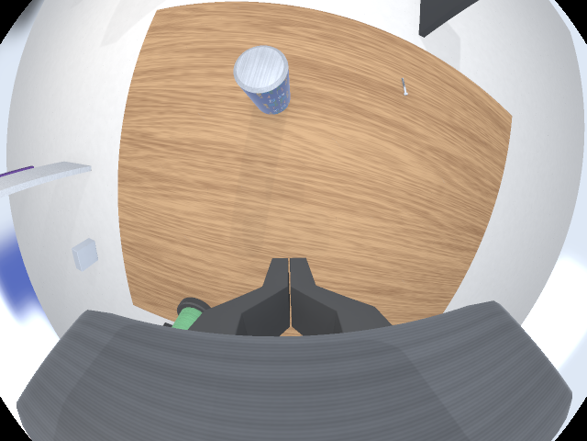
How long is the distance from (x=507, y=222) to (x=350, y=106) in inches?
81.85

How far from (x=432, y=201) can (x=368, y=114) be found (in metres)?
0.198

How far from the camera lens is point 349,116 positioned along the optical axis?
0.295m

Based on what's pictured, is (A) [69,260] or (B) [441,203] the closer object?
(B) [441,203]

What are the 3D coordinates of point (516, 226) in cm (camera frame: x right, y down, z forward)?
(215.6, 5.8, 123.7)

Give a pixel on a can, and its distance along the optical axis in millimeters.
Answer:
(264, 78), 164 millimeters

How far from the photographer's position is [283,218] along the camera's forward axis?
348 mm

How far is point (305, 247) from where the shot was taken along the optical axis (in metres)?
0.365

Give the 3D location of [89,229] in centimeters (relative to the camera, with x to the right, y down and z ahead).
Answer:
(-177.8, 7.6, 124.6)

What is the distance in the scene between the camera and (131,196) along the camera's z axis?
1.095ft

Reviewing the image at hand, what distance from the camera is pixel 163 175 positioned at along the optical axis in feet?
1.059

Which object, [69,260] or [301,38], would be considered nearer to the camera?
[301,38]

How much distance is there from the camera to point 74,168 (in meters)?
0.923

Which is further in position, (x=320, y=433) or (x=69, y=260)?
(x=69, y=260)

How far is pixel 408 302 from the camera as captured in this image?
41.3 centimetres

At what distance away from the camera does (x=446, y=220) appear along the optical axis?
349 mm

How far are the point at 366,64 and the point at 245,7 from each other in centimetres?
23.3

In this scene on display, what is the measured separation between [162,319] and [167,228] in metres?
1.729
